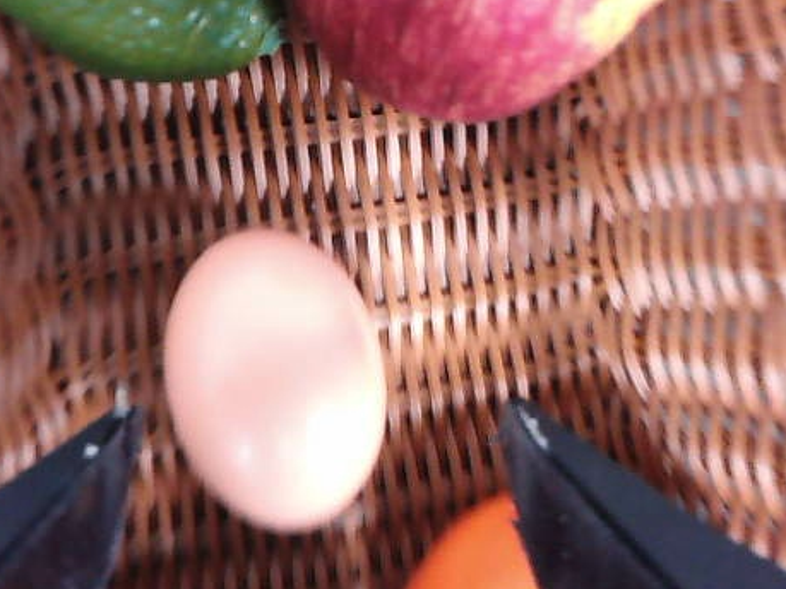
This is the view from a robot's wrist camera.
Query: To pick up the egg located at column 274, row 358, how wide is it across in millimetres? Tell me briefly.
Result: Best guess: 42 millimeters.
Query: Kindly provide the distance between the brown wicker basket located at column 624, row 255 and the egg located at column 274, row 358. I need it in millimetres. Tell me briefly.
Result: 88 millimeters or so.
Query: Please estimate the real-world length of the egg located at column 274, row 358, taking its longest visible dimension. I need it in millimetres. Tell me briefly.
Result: I make the egg located at column 274, row 358 about 59 millimeters.
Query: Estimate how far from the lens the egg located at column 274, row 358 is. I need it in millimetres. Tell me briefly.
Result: 142 millimeters or so.
